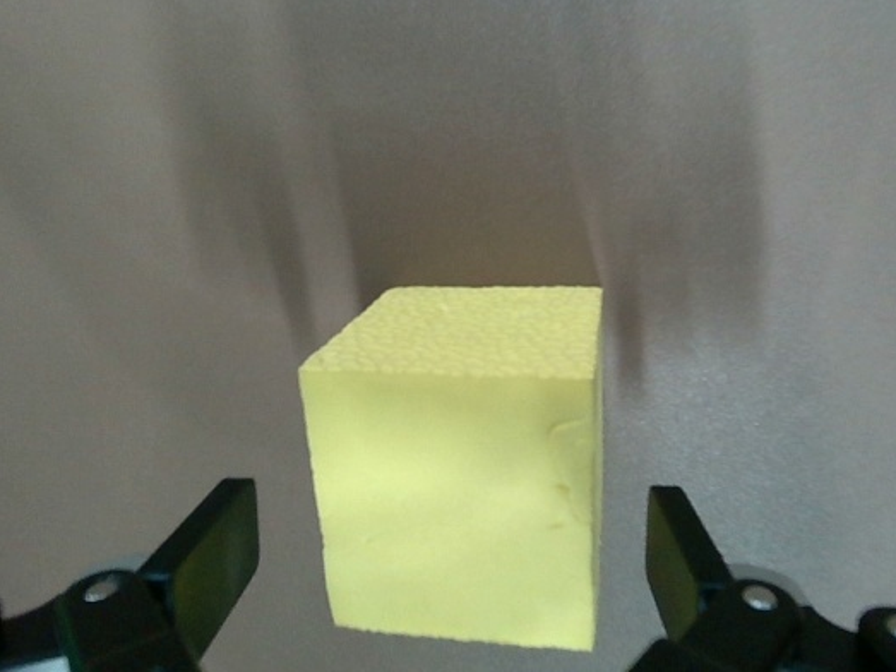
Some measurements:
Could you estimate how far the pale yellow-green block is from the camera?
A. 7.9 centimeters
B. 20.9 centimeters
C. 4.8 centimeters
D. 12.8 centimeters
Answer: D
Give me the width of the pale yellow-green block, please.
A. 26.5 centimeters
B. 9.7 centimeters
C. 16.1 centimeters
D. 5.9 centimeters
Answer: D
